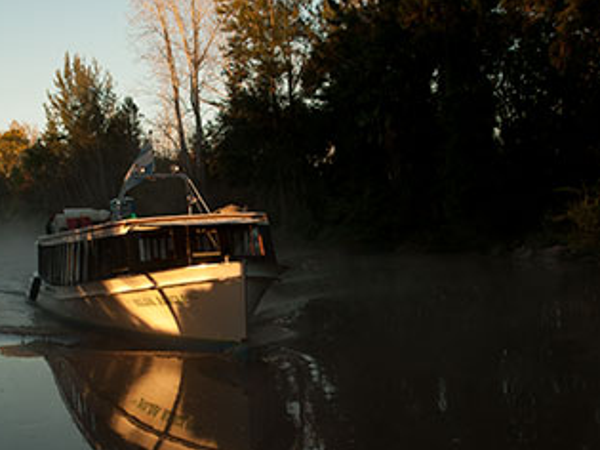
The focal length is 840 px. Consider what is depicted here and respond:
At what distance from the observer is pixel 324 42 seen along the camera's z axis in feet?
144

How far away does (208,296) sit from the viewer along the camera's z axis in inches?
644

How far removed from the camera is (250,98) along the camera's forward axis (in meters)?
45.4

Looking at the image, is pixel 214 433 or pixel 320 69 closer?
pixel 214 433

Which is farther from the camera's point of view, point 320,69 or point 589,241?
point 320,69

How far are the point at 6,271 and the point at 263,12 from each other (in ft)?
63.2

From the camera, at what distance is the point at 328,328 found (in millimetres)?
18229

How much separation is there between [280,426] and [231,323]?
21.3ft

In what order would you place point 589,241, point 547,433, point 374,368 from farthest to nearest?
1. point 589,241
2. point 374,368
3. point 547,433

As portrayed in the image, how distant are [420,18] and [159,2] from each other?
13.7m

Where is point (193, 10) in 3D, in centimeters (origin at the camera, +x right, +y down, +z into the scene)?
(-552, -1100, 4354)

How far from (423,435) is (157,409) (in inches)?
152

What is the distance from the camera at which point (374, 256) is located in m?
40.5

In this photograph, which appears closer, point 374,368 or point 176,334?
point 374,368

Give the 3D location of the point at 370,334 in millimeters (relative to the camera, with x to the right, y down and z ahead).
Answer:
(1407, 2207, 16925)

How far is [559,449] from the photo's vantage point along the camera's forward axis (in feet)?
27.4

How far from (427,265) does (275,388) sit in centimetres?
2242

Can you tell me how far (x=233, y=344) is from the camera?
54.4ft

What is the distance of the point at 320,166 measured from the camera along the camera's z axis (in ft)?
152

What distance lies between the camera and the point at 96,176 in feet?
224

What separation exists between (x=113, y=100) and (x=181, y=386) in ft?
209

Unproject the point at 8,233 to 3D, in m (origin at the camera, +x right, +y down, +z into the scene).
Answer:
(-24.83, 0.70, 70.03)

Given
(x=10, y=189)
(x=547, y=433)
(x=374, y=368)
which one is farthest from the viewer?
(x=10, y=189)
